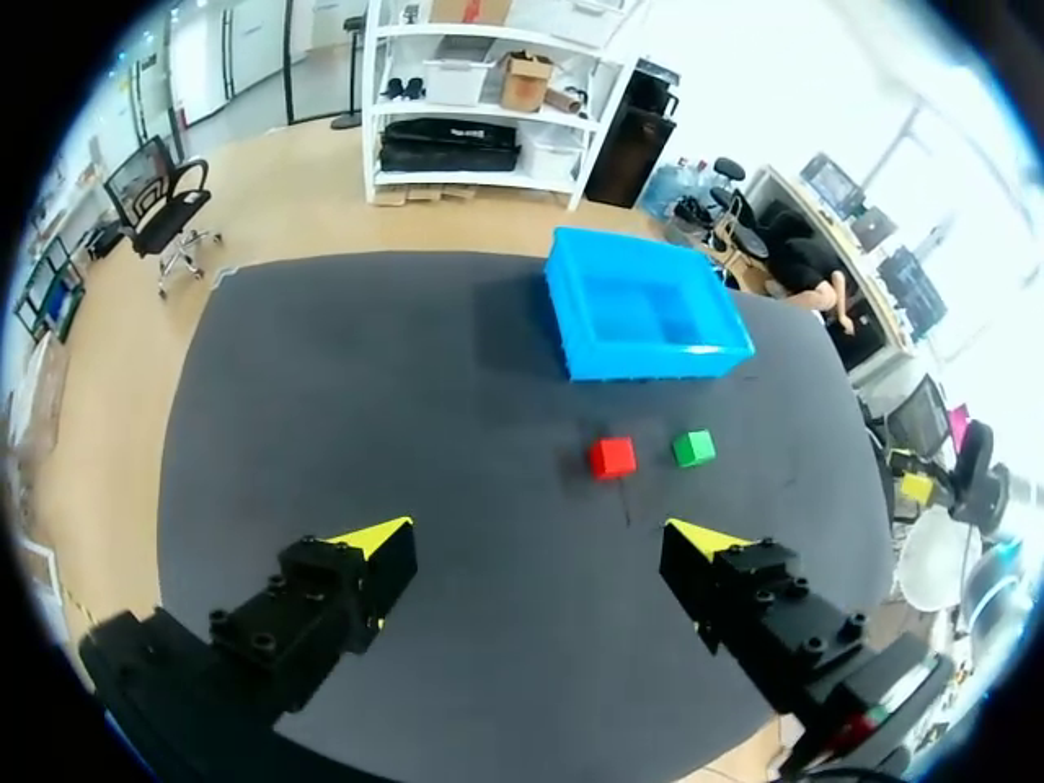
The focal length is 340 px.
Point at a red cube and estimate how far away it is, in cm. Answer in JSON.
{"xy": [614, 460], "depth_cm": 29.1}
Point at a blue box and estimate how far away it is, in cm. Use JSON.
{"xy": [643, 309], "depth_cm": 42.0}
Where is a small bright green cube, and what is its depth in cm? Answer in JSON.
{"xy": [694, 447], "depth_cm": 31.6}
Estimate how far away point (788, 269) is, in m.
1.588
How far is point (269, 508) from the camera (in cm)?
21.4
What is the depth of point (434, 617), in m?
0.220
